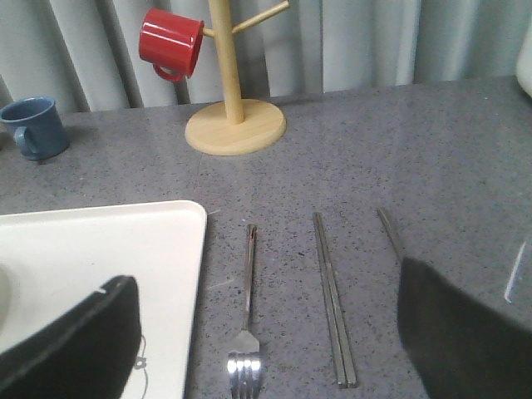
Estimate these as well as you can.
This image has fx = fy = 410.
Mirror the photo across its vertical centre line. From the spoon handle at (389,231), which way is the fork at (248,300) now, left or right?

right

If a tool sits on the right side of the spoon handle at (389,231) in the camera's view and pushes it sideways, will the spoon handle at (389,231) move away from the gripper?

no

